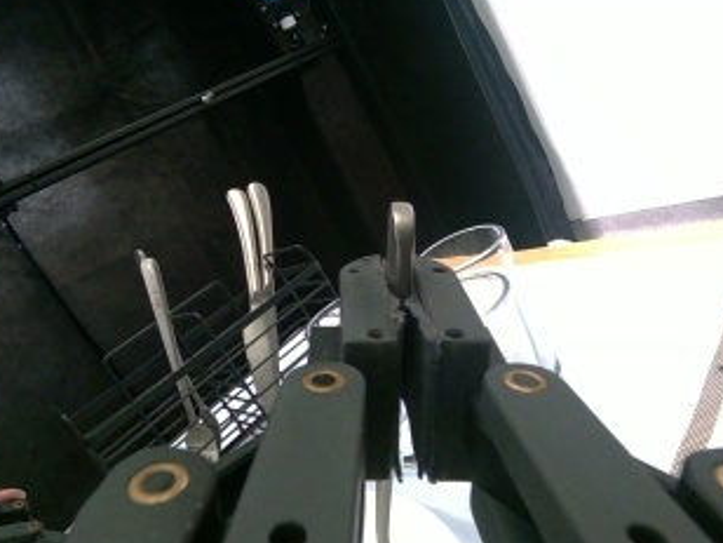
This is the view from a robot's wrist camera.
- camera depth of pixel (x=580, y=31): 1.60 metres.
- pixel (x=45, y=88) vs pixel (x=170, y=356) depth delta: 0.75 metres.
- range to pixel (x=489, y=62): 1.73 metres.
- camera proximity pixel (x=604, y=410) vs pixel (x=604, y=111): Pixel (x=604, y=410).
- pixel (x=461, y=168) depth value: 1.53 metres.
